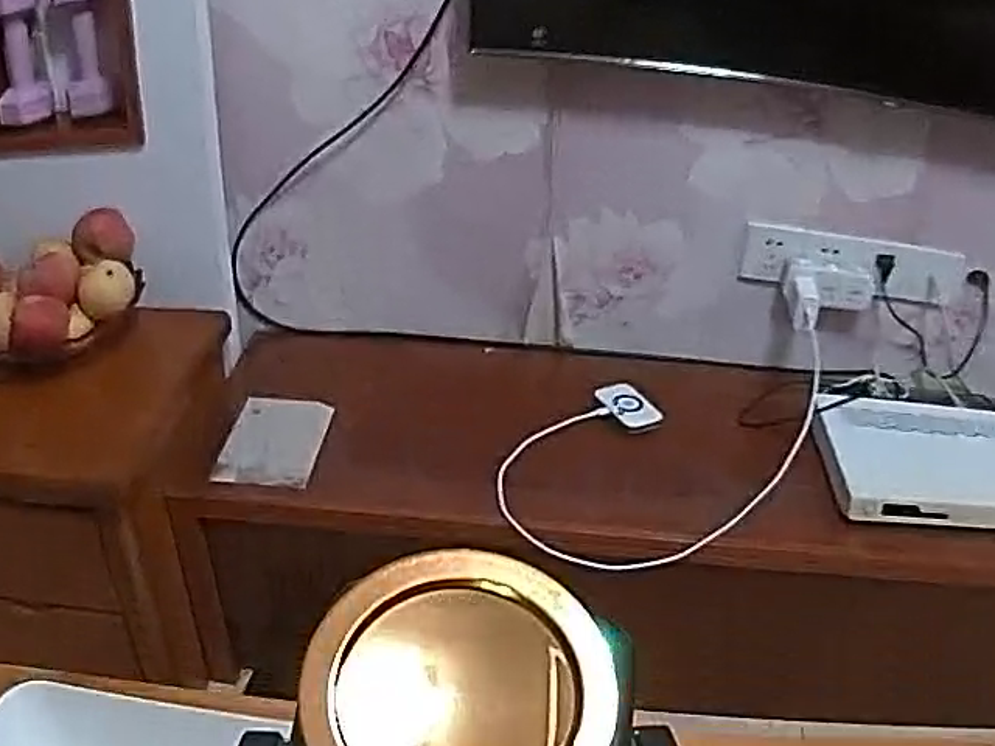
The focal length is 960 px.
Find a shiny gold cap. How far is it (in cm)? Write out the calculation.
Location: (457, 689)
Opposite edges: (300, 699), (617, 699)
Size in the image = 617 - 300 = 317 px
Actual size ~ 3.0 cm
Depth = focal length * actual size / size in the image = 960 * 3.0 / 317 = 9.1 cm
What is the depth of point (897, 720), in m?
1.27
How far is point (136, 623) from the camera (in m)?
1.13
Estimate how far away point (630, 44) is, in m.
1.04
